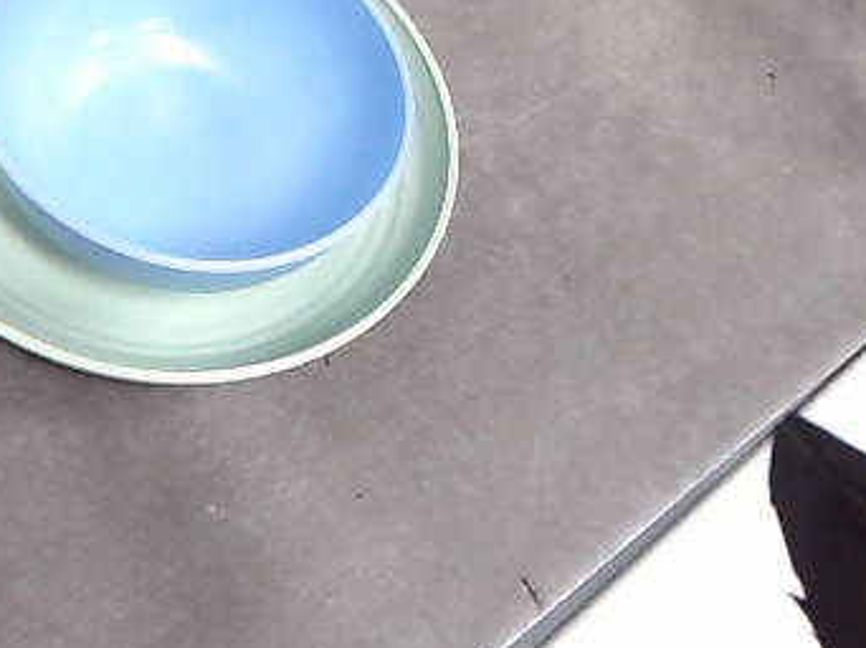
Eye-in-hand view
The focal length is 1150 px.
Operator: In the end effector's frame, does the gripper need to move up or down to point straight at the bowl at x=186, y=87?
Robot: It's down.
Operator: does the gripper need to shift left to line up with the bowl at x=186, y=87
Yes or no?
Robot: yes
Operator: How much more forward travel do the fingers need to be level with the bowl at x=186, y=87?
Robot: Estimated 29.0 centimetres.
